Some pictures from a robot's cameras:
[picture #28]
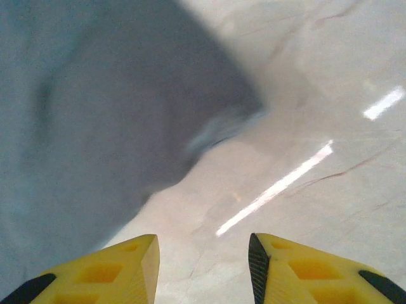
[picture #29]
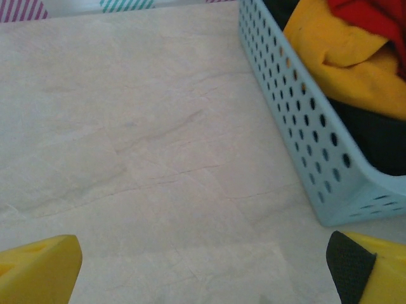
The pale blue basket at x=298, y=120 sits 7.4 in from the camera.
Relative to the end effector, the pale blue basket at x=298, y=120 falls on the right.
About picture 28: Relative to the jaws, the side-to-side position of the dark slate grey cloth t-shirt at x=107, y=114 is 2.1 in left.
